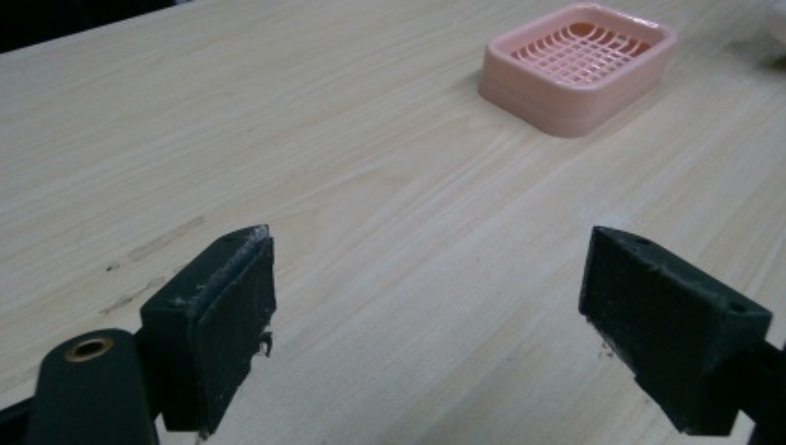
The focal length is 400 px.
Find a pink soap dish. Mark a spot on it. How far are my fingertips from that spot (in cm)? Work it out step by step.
Where the fingertips would meet: at (427, 249), depth ≈ 11.4 cm
Pink soap dish: at (573, 63), depth ≈ 28.7 cm
Ahead = object depth − fingertip depth = 28.7 − 11.4 = 17.3 cm
Right of the fingertips ≈ 12.0 cm
Down from the fingertips ≈ -12.1 cm
Straight-line distance = √(ahead² + right² + down²) = √(17.3² + 12.0² + (-12.1)²) = 24.3 cm
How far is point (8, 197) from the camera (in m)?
0.23
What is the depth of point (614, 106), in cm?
26.0
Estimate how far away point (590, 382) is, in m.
0.16
